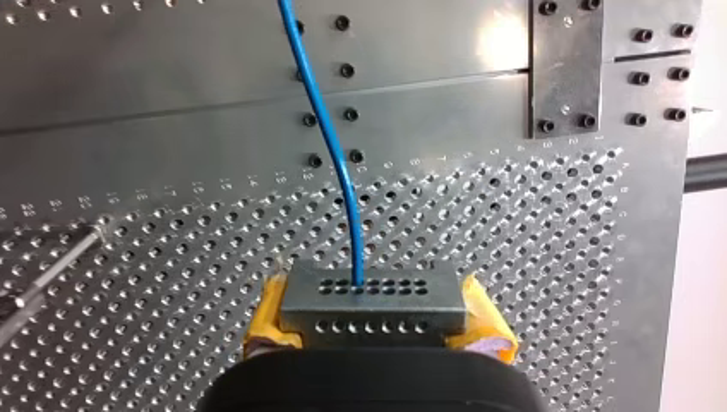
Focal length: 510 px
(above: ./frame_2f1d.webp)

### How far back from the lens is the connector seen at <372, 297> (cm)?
11.9

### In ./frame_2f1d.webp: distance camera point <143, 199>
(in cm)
37.5

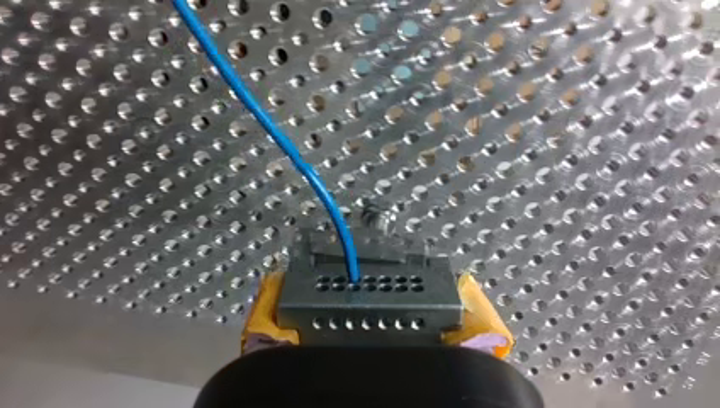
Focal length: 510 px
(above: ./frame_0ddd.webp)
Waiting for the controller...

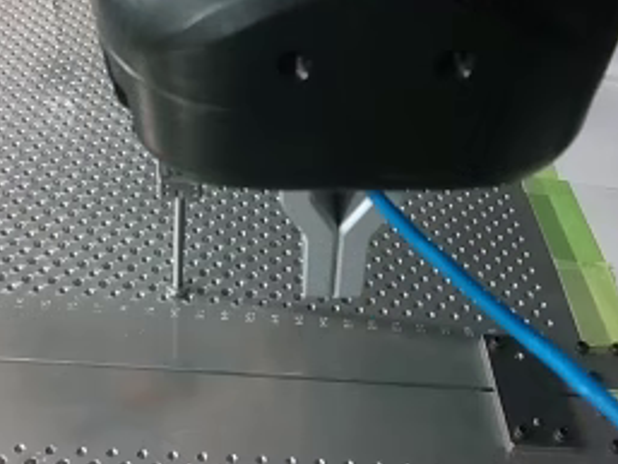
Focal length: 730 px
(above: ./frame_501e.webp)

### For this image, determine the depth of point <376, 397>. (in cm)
54.2

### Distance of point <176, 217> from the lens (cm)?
53.1

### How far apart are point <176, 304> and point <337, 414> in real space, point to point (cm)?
15.6

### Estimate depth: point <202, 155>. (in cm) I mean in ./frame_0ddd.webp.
28.3

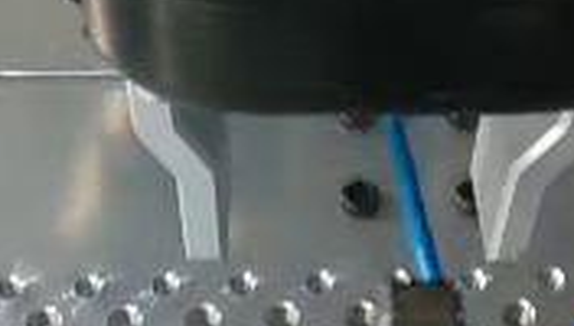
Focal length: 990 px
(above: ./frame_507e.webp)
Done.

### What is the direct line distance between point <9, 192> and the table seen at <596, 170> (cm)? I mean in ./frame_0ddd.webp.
33.1

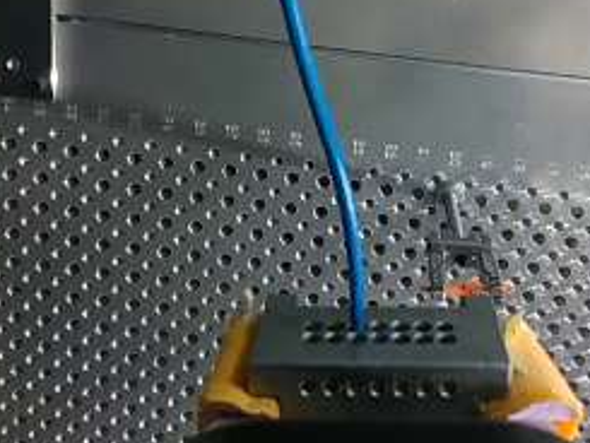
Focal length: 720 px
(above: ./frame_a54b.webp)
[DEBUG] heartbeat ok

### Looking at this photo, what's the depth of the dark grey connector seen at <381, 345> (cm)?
11.7

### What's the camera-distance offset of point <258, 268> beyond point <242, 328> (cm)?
35.0

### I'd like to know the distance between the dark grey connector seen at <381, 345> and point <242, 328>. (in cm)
2.8

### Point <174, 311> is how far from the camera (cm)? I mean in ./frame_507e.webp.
25.1

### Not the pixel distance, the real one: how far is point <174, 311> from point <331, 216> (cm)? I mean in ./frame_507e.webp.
4.9

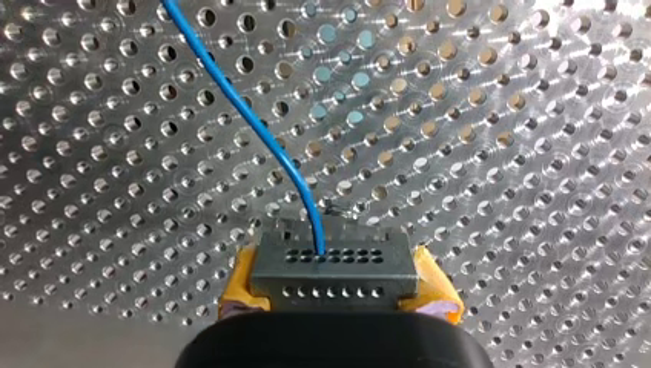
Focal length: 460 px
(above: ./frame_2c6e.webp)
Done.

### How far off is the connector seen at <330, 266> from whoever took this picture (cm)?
11.6

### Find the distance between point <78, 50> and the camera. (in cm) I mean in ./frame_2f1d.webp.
33.9

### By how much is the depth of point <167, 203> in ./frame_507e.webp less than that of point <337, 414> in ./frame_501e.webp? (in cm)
25.8

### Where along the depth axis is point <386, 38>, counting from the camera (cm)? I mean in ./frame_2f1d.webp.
35.4

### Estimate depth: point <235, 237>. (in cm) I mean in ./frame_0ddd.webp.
30.2

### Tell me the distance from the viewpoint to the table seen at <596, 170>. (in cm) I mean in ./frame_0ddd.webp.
25.9

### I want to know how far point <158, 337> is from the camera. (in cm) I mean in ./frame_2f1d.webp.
41.2

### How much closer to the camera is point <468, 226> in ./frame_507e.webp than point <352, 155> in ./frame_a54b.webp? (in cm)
18.5

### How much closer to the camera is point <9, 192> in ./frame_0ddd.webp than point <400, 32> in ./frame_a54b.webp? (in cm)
12.1

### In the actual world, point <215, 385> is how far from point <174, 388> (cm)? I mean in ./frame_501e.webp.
3.0

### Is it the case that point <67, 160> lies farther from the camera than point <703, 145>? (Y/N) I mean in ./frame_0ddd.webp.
Y

